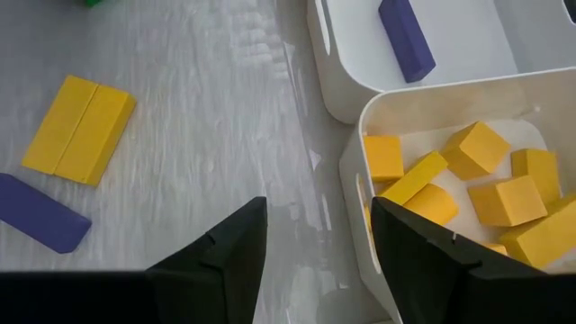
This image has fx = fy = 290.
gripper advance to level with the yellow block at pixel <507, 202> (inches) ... 3.3
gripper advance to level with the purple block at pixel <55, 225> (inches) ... 3.2
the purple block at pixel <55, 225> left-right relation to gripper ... left
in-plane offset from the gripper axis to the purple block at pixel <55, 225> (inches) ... left 6.9, then down 2.3
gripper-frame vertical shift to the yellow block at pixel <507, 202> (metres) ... down 0.041
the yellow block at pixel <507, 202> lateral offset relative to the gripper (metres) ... right 0.145
